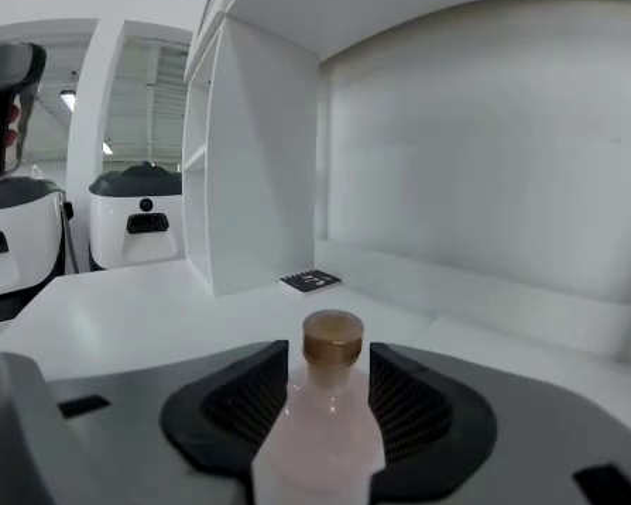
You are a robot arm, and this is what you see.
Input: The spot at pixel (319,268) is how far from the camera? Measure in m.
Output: ~0.488 m.
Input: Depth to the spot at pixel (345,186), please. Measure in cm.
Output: ~44.0 cm.
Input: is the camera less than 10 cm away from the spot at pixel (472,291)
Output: No.
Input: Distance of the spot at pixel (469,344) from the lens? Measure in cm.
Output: ~21.3 cm.
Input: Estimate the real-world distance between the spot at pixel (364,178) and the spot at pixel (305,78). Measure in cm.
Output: ~25.5 cm.
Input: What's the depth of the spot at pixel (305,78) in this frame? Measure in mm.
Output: ~376 mm.
